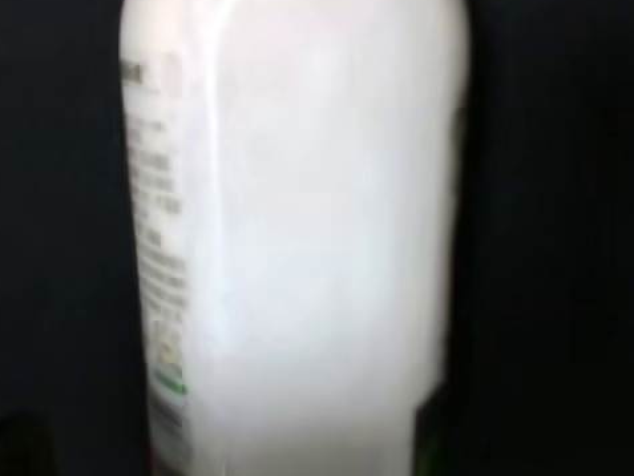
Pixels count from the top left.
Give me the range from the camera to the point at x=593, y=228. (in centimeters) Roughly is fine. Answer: Estimated at 19 centimeters.
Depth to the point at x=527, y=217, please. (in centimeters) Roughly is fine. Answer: About 19 centimeters.
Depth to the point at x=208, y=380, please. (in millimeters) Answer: The depth is 135 millimeters.
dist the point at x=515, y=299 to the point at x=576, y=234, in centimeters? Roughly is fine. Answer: I'd say 2 centimeters.
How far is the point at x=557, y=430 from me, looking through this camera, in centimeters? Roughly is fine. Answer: It's roughly 20 centimeters from the lens.
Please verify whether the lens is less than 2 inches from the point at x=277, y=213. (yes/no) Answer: no
